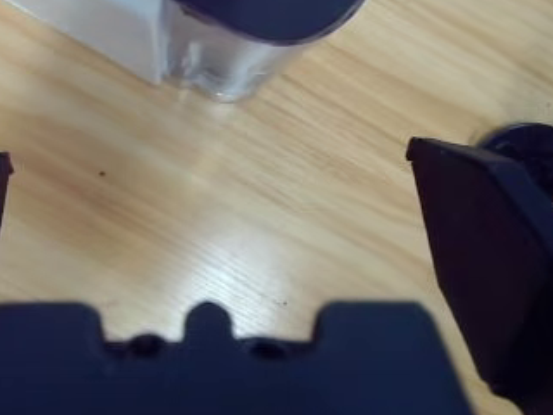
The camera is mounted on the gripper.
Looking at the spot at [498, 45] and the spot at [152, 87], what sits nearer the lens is the spot at [152, 87].
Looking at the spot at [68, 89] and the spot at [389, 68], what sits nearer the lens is the spot at [68, 89].
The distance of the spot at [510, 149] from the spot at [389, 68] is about 10.7 centimeters.
